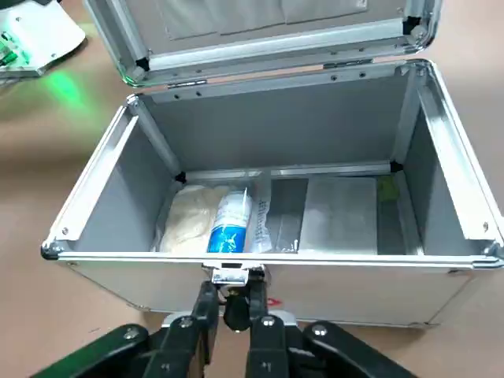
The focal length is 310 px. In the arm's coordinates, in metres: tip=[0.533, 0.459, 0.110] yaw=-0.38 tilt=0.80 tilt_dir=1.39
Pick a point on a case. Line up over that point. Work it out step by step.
Case: pixel (354, 116)
Going straight down, the gripper lands at: (236, 297)
Gap right in the image ≈ 0.092 m
Gap up in the image ≈ 0.157 m
Image right, in the arm's axes = (cos(yaw), sin(yaw)) = (cos(-0.38), sin(-0.38)) = (0.929, -0.371)
Image up, in the arm's axes = (-sin(yaw), cos(yaw)) = (0.371, 0.929)
Move = gap right × image right + gap up × image up = 0.092 × (0.929, -0.371) + 0.157 × (0.371, 0.929) = (0.144, 0.112) m
Goal = tip + move = (0.533, 0.459) + (0.144, 0.112) = (0.677, 0.571) m
Distance to move = √(0.144² + 0.112²) = 0.182 m
Lined up before the move (within 0.02 m)? 0.182 ≥ 0.02, so no
